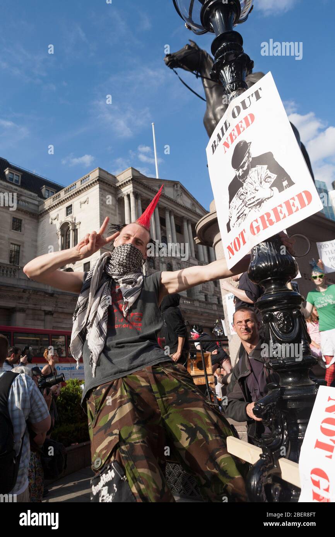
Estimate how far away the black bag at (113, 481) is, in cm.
150.3
